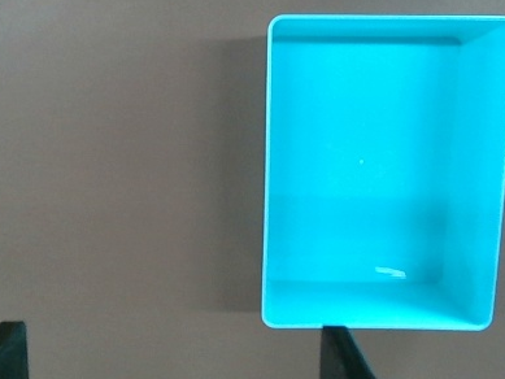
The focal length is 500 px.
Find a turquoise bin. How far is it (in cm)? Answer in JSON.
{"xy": [388, 108], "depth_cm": 58.9}
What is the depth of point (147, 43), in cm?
58.4
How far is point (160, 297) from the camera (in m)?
0.626
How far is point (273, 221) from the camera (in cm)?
61.0
